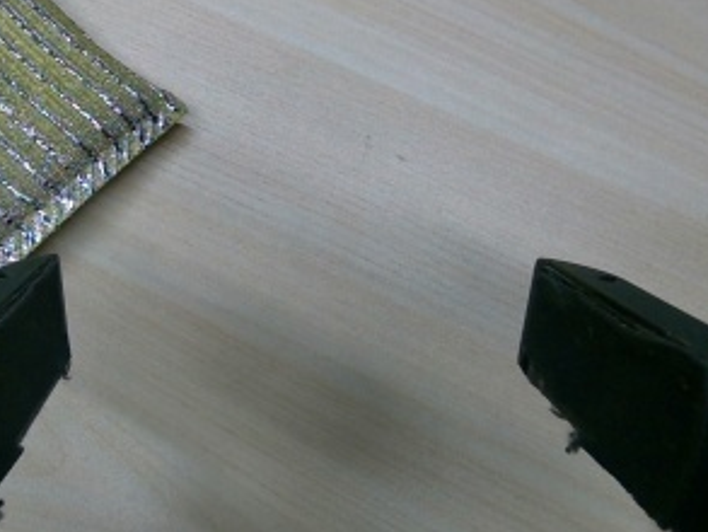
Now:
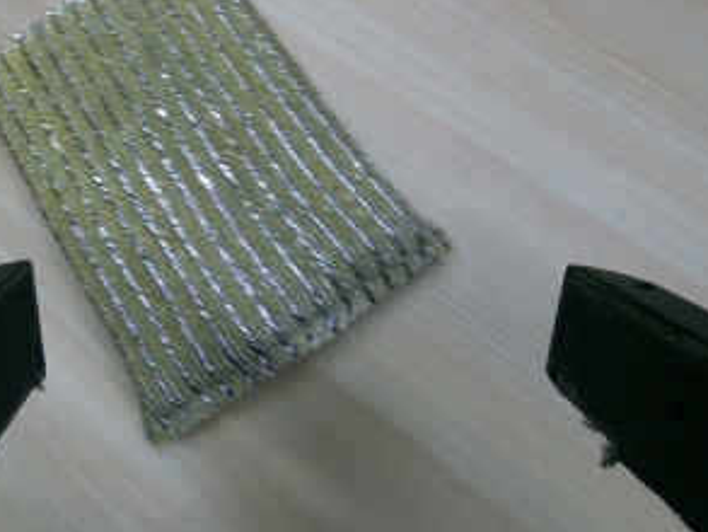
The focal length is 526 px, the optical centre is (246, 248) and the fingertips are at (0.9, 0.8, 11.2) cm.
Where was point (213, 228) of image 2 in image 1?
out of view
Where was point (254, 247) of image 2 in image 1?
out of view
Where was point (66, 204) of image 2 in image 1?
out of view
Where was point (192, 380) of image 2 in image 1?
out of view
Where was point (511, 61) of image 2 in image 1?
out of view
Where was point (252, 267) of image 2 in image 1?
out of view
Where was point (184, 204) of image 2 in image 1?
out of view
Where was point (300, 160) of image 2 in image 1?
[9, 45]
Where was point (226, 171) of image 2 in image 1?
out of view
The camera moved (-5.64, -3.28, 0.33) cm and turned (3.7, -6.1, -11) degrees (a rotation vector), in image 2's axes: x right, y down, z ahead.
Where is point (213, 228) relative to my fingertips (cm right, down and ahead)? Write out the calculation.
Match in image 1: out of view, so can't triangulate
Depth ~ 15.2 cm
Right of the camera = (x - centre x) * depth / focal length = (213 - 246) * 15.2 / 526 = -1.0 cm
Down from the camera = (y - centre y) * depth / focal length = (228 - 248) * 15.2 / 526 = -0.6 cm
From the fingertips = (right, down, depth) - fingertips = (-1.0, -0.6, 15.2) - (0.9, 0.8, 11.2) = (-1.9, -1.4, 4.0) cm
If I closed now, would that point be between the fingertips? no
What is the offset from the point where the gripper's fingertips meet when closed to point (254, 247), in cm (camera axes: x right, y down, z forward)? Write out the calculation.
Match in image 1: out of view, so can't triangulate
Depth ~ 15.0 cm
Right of the camera = (x - centre x) * depth / focal length = (254 - 246) * 15.0 / 526 = 0.2 cm
Down from the camera = (y - centre y) * depth / focal length = (247 - 248) * 15.0 / 526 = 0.0 cm
From the fingertips = (right, down, depth) - fingertips = (0.2, 0.0, 15.0) - (0.9, 0.8, 11.2) = (-0.7, -0.8, 3.8) cm
If I closed now, would that point be between the fingertips? no
